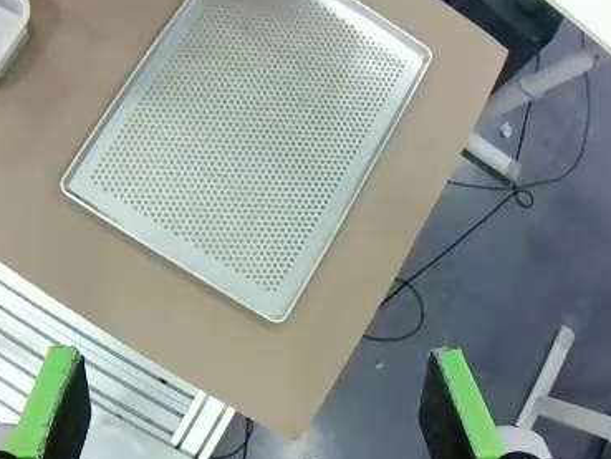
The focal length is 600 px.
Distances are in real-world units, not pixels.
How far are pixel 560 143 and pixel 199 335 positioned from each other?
154.6 cm

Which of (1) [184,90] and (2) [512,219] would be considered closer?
(1) [184,90]

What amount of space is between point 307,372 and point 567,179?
4.731 ft

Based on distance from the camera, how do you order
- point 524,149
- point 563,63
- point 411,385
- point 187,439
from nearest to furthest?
point 187,439, point 563,63, point 411,385, point 524,149

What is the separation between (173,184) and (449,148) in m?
0.357

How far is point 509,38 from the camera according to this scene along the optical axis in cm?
138.9

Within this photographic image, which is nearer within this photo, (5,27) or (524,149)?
(5,27)

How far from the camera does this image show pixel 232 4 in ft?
2.347

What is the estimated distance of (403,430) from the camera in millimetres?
1671

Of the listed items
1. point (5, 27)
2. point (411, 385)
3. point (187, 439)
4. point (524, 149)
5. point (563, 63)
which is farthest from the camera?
point (524, 149)

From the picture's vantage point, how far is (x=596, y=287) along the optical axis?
1.830 metres

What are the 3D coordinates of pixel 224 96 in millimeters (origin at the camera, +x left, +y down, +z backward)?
(97, -160, -706)

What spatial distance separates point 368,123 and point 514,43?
33.90 inches

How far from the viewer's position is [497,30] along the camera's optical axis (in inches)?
54.34

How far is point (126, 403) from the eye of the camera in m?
0.786

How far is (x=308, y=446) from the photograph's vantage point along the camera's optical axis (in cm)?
161.4

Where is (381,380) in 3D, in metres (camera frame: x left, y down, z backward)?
(-0.219, 0.429, -1.665)

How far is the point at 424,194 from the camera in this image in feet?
2.478

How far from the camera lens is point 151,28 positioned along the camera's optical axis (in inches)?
27.28

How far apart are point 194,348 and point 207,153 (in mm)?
231

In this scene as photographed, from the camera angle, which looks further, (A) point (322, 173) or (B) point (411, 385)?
(B) point (411, 385)

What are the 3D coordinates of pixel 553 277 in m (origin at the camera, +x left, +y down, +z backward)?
(-0.790, 0.160, -1.797)

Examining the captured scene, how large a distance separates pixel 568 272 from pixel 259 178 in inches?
56.66
